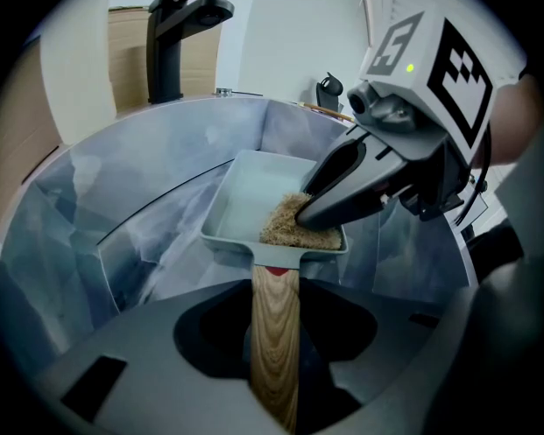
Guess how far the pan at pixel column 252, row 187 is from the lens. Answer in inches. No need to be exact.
approximately 9in

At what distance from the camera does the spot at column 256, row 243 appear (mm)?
approximately 122mm

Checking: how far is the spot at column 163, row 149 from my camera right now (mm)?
approximately 143mm

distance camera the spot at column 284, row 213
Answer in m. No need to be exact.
approximately 0.13m

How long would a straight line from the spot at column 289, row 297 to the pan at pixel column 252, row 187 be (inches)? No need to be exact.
approximately 7in

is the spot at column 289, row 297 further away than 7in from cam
no

